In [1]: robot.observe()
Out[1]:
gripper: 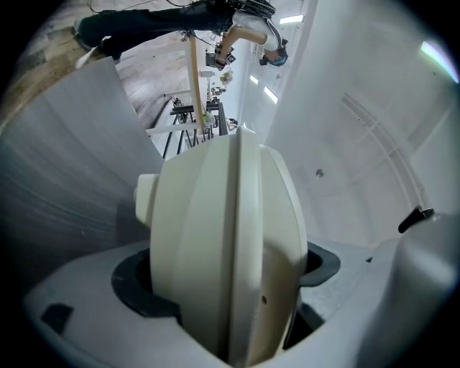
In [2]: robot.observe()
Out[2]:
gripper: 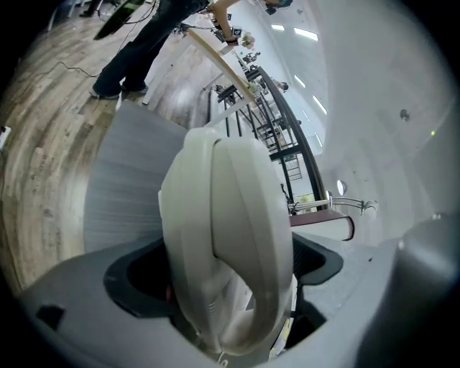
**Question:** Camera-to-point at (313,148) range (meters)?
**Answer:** 3.94 m

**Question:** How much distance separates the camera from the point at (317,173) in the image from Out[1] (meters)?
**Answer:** 2.58 m

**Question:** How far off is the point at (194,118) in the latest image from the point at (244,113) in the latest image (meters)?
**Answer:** 1.39 m

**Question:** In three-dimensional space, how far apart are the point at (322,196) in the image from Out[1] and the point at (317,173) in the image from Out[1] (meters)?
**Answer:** 0.68 m

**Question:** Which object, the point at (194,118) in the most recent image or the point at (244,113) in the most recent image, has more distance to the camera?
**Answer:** The point at (244,113) in the most recent image

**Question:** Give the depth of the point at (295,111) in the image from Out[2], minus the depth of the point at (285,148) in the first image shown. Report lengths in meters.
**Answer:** 1.26 m

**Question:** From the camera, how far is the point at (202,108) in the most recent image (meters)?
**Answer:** 1.39 m

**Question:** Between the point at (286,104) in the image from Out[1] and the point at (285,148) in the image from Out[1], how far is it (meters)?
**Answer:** 1.30 m

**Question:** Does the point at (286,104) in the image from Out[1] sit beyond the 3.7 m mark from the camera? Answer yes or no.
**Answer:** No

